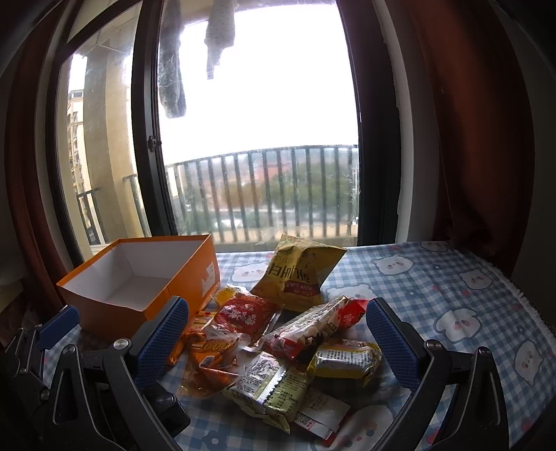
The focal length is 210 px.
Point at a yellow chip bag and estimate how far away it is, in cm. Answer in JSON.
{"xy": [302, 263], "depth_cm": 36.8}
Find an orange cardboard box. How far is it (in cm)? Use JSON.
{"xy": [120, 288], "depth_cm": 44.0}
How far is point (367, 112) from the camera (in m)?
0.549
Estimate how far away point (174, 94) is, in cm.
59.2
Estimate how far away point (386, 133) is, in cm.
54.1
